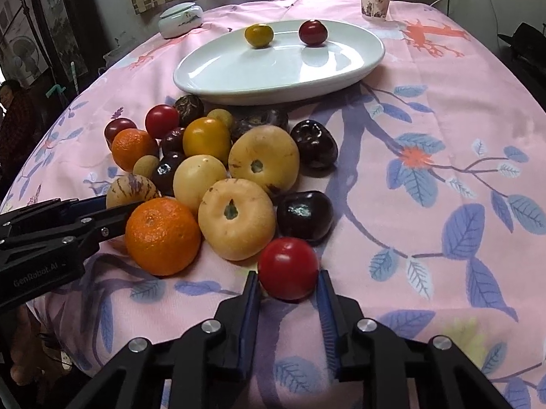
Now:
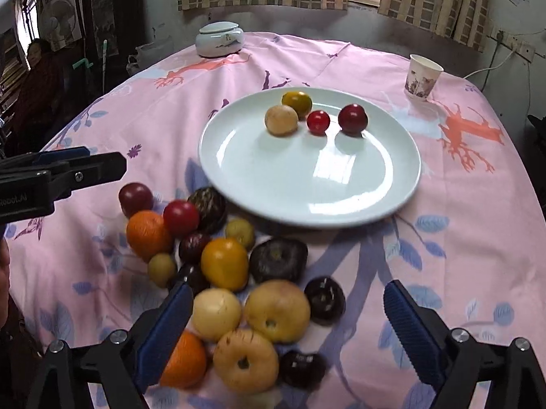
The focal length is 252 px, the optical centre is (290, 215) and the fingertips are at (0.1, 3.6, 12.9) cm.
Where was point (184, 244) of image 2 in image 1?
[166, 139]
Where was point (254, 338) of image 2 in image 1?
[238, 180]
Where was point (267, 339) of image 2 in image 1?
[255, 183]
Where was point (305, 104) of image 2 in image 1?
[266, 32]
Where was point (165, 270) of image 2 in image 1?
[149, 163]
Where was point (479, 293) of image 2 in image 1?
[481, 135]
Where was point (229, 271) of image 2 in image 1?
[209, 138]
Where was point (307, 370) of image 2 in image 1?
[309, 211]
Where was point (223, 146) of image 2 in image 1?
[195, 70]
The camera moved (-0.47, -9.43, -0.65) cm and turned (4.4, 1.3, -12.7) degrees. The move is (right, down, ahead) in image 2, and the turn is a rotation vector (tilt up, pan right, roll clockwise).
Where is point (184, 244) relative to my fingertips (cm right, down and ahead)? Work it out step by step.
Same point in image 1: (166, 139)
Lens distortion: too large to triangulate
Depth by eye ≈ 19.4 cm
Right of the camera ≈ -8.7 cm
Down from the camera ≈ 2.4 cm
From the fingertips = (right, down, depth) - fingertips = (-8.7, 2.4, 19.4) - (0.1, 3.6, 12.9) = (-8.8, -1.2, 6.5) cm
Between the fingers? no
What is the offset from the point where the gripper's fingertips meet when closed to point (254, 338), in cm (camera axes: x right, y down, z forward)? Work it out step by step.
Same point in image 1: (238, 180)
Lens distortion: too large to triangulate
Depth by eye ≈ 14.7 cm
Right of the camera ≈ -2.3 cm
Down from the camera ≈ 7.9 cm
From the fingertips = (right, down, depth) - fingertips = (-2.3, 7.9, 14.7) - (0.1, 3.6, 12.9) = (-2.4, 4.3, 1.8) cm
Between the fingers? no
